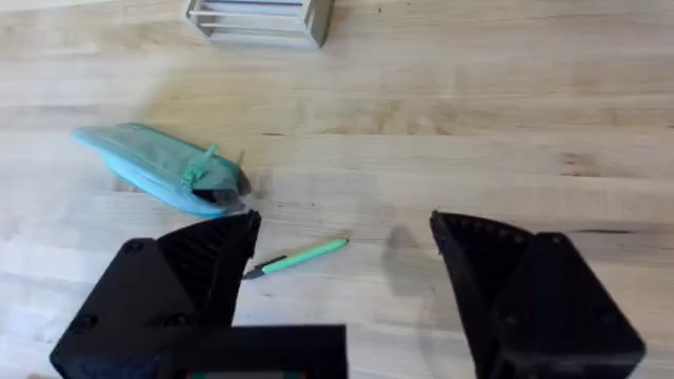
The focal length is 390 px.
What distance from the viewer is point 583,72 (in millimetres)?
431

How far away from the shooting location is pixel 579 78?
0.431m

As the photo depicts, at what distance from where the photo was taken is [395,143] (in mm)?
477

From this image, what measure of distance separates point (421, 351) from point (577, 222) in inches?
8.59

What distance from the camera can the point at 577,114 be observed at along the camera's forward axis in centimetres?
42.5

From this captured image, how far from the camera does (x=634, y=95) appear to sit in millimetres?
413

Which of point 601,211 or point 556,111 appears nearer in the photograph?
point 601,211

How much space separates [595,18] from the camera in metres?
0.437

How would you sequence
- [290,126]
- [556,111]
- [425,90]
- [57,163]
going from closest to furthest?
[556,111] < [425,90] < [290,126] < [57,163]

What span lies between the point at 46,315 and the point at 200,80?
0.428 metres

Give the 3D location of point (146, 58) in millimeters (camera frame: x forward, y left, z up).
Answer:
(608, 308, 199)

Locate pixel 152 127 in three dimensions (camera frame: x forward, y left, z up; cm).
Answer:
(58.4, 28.7, 8.5)

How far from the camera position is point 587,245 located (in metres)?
0.402

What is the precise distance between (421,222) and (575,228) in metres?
0.160

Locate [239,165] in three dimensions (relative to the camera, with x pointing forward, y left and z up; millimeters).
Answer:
(533, 141, 25)

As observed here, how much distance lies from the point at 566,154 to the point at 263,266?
14.89 inches

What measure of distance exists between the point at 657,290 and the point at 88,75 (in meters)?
0.825

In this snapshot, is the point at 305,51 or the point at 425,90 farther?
the point at 305,51

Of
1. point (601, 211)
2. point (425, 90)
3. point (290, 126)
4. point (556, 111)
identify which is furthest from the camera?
point (290, 126)

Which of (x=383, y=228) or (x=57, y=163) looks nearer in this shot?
(x=383, y=228)

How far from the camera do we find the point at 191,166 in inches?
18.15

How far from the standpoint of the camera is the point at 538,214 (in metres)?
0.419

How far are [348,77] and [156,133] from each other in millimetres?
276
